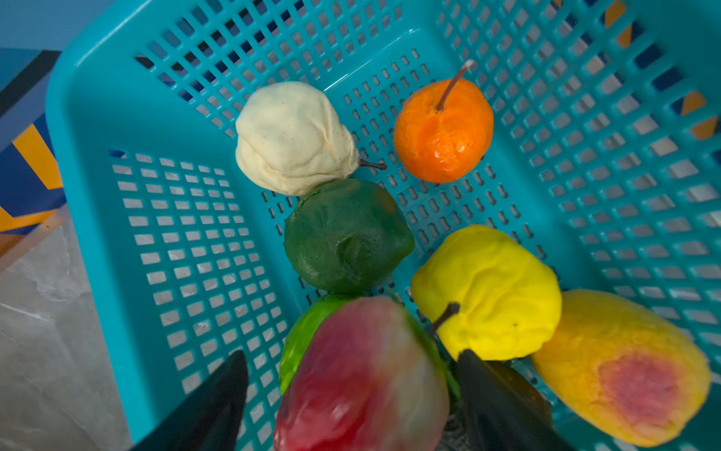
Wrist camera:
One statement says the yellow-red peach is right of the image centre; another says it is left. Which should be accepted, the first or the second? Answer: the first
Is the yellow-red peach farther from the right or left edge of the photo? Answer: left
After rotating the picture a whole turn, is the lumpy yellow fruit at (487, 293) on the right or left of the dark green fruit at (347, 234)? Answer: right
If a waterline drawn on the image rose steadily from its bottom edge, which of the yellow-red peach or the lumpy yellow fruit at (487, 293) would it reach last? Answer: the lumpy yellow fruit
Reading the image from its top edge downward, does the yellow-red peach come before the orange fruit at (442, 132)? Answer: no
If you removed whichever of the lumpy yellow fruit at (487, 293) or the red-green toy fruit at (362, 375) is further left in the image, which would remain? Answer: the lumpy yellow fruit
